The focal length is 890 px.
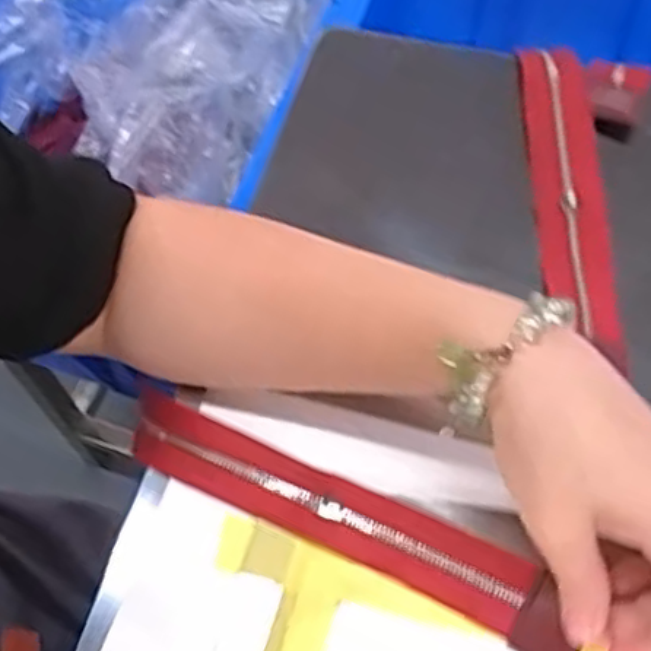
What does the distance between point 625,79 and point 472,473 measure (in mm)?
242

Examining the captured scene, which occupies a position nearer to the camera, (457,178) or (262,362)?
(262,362)

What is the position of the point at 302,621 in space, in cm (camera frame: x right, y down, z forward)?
(-0.9, 12.0, 35.2)

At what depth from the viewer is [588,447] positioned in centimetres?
30.0

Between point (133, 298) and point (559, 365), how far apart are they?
0.19 meters

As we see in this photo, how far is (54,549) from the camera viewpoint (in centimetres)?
53.5

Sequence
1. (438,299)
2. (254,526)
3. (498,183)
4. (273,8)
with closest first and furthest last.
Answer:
(438,299)
(254,526)
(498,183)
(273,8)

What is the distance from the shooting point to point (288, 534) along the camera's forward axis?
0.37 metres

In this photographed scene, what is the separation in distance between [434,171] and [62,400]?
0.80m

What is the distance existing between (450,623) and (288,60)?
0.63 meters

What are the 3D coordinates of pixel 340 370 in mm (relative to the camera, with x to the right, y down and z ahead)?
(6, 18, 357)

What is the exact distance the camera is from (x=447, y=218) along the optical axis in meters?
0.47

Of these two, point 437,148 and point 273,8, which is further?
point 273,8

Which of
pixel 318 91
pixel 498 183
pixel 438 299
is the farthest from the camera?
pixel 318 91

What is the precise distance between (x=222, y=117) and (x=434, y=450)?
20.59 inches

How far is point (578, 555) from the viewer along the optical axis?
1.014ft

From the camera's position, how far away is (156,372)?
0.40m

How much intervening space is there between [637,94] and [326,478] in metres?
0.27

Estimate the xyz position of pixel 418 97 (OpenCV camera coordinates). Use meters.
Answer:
(0.051, -0.125, 0.502)

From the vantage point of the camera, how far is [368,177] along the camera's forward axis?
1.645ft

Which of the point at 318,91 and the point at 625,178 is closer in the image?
the point at 625,178

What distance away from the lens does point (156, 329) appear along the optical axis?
1.285 feet

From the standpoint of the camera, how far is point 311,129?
51.9 cm
